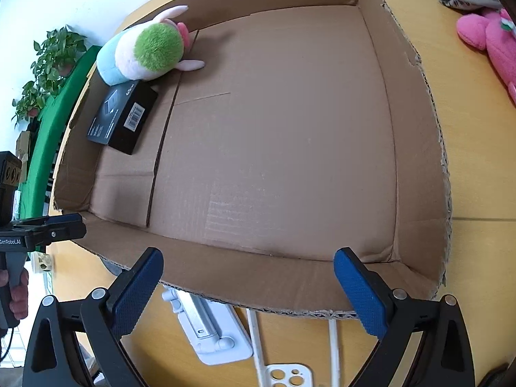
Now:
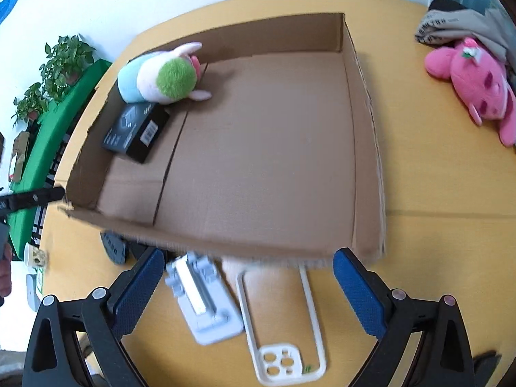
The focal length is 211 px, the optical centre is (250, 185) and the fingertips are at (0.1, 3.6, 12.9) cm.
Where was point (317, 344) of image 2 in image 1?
[332, 367]
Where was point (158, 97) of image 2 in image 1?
[139, 72]
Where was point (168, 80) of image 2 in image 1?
[146, 48]
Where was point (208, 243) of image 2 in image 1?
[211, 247]
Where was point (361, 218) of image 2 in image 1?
[405, 215]
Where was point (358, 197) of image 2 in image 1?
[400, 185]
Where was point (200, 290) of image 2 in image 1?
[202, 313]
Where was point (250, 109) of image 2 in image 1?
[252, 74]
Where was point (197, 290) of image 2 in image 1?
[198, 312]
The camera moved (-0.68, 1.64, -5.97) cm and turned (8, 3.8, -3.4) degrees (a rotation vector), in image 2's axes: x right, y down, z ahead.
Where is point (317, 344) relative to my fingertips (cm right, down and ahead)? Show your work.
Match in image 1: (332, 367)
Lens distortion: too large to triangulate
Depth by eye ≈ 16.4 cm
Right of the camera ≈ 7.0 cm
Down from the camera ≈ 16.5 cm
Offset = (right, down, depth) − fingertips = (7.0, 16.5, 16.4) − (0.1, 3.6, 12.9) = (6.9, 12.9, 3.5) cm
If I closed now, would that point be between the fingertips? no
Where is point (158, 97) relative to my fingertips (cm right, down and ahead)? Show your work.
Match in image 1: (139, 72)
Lens distortion: too large to triangulate
Depth by eye ≈ 27.8 cm
Right of the camera ≈ -14.1 cm
Down from the camera ≈ -13.6 cm
Offset = (right, down, depth) − fingertips = (-14.1, -13.6, 27.8) − (0.1, 3.6, 12.9) = (-14.2, -17.2, 14.9) cm
If I closed now, would that point be between the fingertips? no
